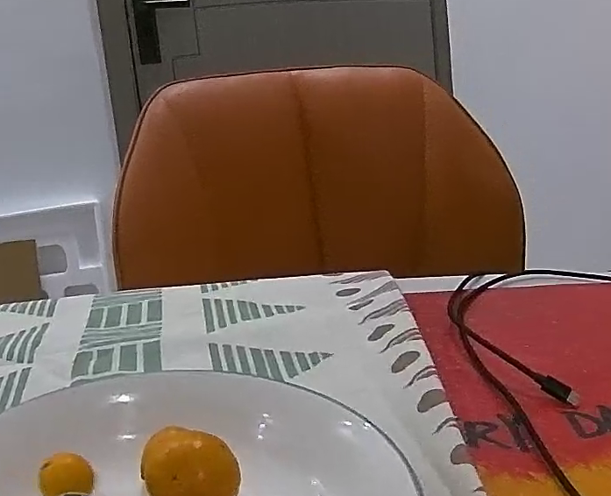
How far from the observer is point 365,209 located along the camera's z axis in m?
0.795

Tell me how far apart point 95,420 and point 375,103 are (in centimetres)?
60.0

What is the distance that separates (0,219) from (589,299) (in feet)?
5.074

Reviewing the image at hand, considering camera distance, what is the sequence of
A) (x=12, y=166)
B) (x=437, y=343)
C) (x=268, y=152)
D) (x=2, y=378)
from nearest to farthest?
(x=2, y=378) < (x=437, y=343) < (x=268, y=152) < (x=12, y=166)

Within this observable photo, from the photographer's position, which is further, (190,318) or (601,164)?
(601,164)

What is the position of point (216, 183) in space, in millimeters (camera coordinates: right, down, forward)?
(-99, -73, 736)

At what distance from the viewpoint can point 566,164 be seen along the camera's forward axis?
1186 mm

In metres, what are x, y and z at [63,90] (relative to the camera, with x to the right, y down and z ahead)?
(-0.608, -0.427, 1.594)

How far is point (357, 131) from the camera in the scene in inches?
31.20

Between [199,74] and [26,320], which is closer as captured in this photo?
[26,320]

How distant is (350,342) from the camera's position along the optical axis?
406 millimetres

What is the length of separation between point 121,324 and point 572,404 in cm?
30.8

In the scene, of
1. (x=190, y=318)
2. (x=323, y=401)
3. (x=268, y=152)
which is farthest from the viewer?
(x=268, y=152)

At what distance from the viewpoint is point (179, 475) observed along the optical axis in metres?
0.242

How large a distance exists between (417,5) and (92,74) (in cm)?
86.7

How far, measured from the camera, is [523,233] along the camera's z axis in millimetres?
759

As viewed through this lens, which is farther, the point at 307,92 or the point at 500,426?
the point at 307,92

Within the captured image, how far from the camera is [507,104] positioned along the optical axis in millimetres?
1412

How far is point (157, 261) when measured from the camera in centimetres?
67.8

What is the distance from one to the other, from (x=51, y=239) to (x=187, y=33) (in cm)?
65.9

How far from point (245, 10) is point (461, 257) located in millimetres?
1086

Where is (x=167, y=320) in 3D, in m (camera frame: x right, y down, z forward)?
(-0.098, 0.051, 0.458)

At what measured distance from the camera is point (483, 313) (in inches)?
18.46
